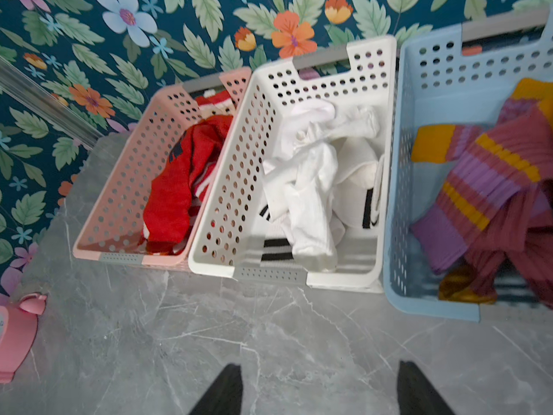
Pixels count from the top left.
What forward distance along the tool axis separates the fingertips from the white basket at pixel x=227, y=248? 0.244 m forward.
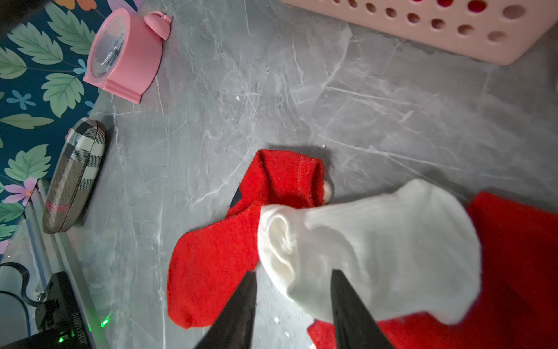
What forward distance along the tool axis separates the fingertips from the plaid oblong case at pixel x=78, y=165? 0.180 m forward.
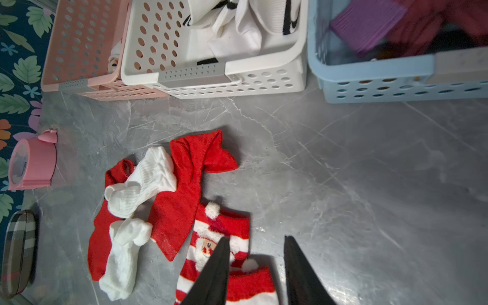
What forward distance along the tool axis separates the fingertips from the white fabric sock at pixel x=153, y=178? 0.133 m forward.
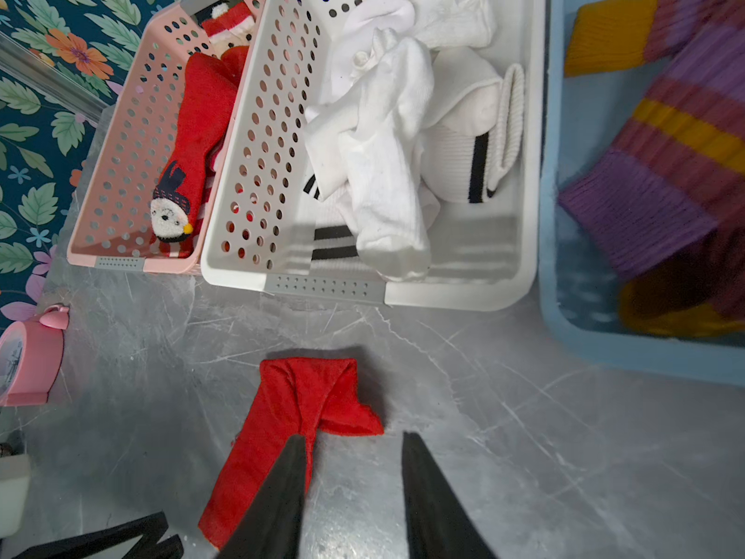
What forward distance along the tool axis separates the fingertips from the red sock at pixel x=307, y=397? 0.110 m forward.
